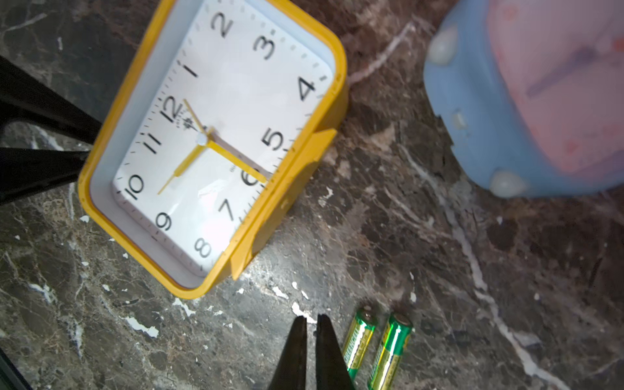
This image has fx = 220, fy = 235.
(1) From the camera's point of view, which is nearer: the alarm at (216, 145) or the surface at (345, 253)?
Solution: The alarm at (216, 145).
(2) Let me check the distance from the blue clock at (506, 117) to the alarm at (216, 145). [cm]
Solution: Approximately 12.8cm.
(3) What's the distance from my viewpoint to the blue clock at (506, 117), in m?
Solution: Approximately 0.078m.
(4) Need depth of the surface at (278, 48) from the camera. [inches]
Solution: Approximately 4.4in.
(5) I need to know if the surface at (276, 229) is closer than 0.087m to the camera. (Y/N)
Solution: N.
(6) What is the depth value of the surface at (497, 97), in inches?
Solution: Approximately 3.1in.
